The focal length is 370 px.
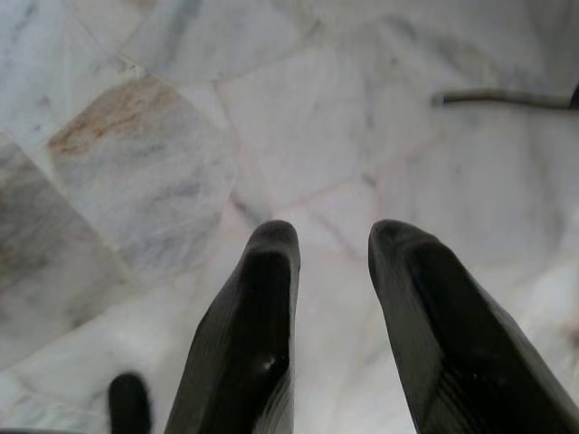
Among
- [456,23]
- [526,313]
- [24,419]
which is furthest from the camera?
[456,23]

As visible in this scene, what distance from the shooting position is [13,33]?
2.801 feet

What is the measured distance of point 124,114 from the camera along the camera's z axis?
2.617 feet

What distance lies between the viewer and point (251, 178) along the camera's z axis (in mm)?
763

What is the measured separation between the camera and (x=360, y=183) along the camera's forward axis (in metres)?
0.78

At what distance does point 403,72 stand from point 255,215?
486mm

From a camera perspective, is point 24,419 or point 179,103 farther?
point 179,103

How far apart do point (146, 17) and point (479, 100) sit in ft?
2.67

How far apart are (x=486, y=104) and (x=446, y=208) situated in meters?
0.27

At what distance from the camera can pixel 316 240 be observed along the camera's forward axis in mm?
734

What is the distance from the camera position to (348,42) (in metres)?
0.86

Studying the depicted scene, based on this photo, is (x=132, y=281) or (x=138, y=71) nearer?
(x=132, y=281)

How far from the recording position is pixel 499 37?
87.3 centimetres

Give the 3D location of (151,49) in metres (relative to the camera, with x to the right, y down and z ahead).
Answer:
(-0.324, -0.384, 0.847)

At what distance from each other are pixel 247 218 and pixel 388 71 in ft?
1.57

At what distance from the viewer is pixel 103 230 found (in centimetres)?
73.0

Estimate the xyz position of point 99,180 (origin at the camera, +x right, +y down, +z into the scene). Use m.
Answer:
(-0.398, -0.069, 0.756)

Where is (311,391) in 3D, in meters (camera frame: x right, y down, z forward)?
(0.039, 0.327, 0.670)

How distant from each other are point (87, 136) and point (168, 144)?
0.586 ft

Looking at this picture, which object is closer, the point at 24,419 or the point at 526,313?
the point at 24,419

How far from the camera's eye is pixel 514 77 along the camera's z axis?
0.86 meters

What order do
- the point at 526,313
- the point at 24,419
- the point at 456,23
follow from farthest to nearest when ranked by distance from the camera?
1. the point at 456,23
2. the point at 526,313
3. the point at 24,419

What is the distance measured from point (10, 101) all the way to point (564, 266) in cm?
127.2
